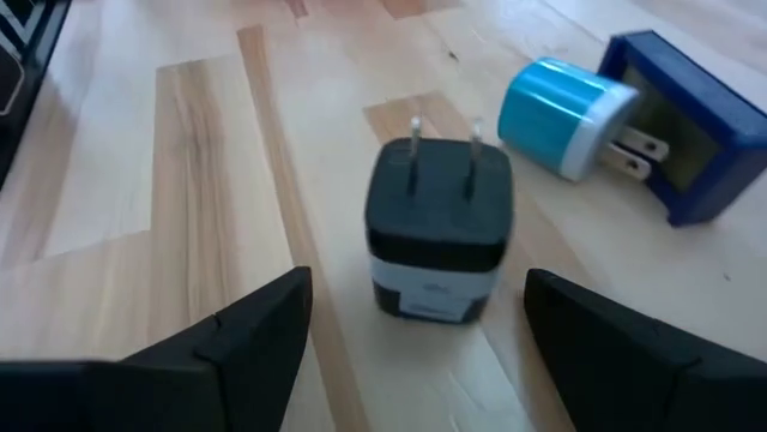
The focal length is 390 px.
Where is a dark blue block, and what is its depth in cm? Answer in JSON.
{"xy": [677, 120], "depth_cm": 11.4}
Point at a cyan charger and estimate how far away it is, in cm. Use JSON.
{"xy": [557, 102], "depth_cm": 11.9}
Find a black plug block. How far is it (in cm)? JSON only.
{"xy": [440, 228], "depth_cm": 7.6}
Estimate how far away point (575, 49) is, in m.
0.186
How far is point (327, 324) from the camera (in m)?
0.106
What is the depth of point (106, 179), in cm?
14.4
